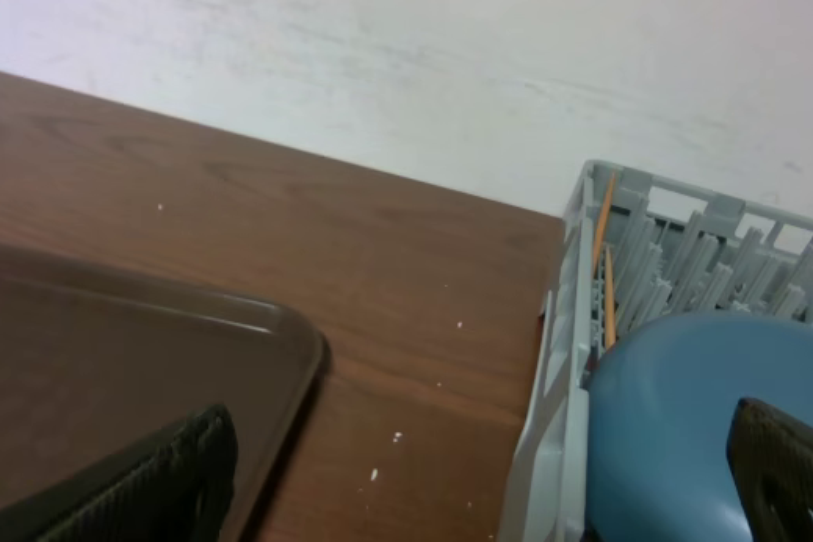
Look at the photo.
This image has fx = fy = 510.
tcp to the large dark brown serving tray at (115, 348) along the approach axis, how far
I need it in cm. -> 18.0 centimetres
How far apart sideways are the gripper tips and the large dark brown serving tray, and in what direction (cm)? -> left by 21.5 centimetres
